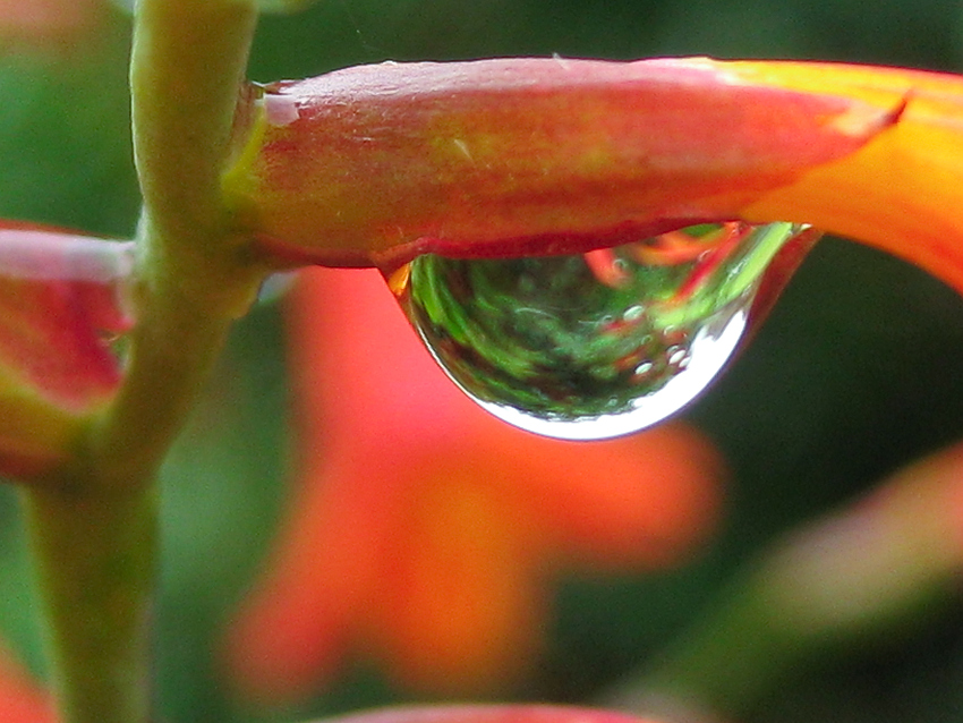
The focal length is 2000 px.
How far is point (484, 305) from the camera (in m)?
0.030
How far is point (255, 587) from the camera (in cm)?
7.5
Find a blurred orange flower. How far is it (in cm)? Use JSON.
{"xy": [439, 513], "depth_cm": 6.7}
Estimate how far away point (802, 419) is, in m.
0.086
